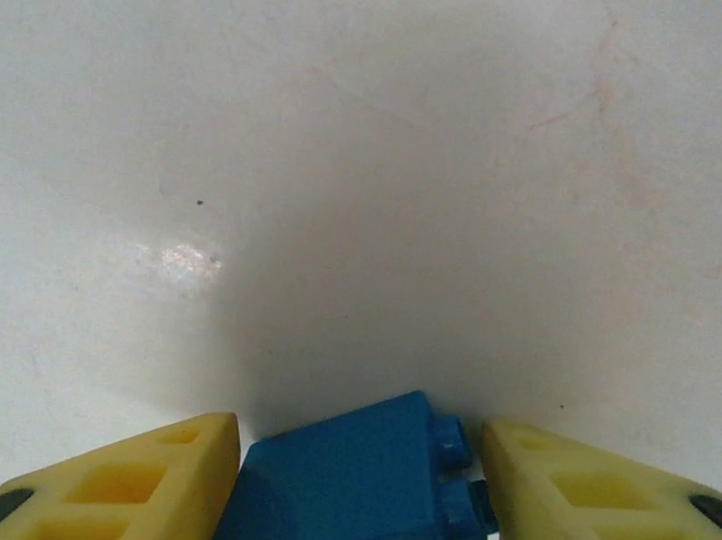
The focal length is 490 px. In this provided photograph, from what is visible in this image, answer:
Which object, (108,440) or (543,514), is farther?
(108,440)

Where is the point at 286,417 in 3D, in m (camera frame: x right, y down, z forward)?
(-0.015, 0.030, 0.100)

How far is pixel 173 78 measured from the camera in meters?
0.078

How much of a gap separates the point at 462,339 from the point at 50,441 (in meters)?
0.095

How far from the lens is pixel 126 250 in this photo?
90 mm

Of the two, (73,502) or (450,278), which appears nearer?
(73,502)

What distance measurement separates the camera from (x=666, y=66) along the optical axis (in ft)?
0.232

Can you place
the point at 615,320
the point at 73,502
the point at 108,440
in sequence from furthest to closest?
the point at 108,440, the point at 615,320, the point at 73,502

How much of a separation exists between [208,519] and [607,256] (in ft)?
0.250

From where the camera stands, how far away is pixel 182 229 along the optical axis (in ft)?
0.287

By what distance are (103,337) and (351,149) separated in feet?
0.206

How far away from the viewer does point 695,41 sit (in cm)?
6.9

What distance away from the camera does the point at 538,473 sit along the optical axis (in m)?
0.070

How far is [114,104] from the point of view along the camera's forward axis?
0.265ft

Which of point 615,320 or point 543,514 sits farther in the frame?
point 615,320

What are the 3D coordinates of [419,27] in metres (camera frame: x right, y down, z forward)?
(0.009, -0.036, 0.072)

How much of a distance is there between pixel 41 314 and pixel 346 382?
63mm

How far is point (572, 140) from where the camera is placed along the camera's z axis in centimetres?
7.6

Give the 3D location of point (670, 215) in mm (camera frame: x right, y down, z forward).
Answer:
(49, -9, 78)

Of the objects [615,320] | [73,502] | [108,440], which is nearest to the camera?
[73,502]

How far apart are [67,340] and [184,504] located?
2.08 inches

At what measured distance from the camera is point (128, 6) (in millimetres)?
75

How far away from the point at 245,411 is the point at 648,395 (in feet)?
0.254
